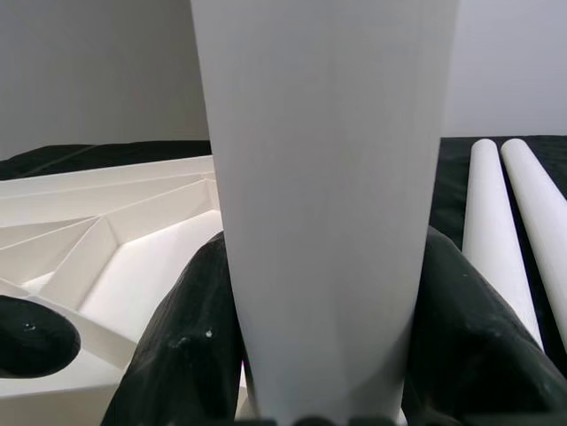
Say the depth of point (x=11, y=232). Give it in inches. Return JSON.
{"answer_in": 12.0}
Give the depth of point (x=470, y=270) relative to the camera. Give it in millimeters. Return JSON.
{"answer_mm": 62}
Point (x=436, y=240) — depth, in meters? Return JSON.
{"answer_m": 0.067}
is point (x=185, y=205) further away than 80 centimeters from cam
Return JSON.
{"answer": false}
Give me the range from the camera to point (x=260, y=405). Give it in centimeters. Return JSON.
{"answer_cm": 7.0}
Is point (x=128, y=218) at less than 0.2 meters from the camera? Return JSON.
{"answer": false}
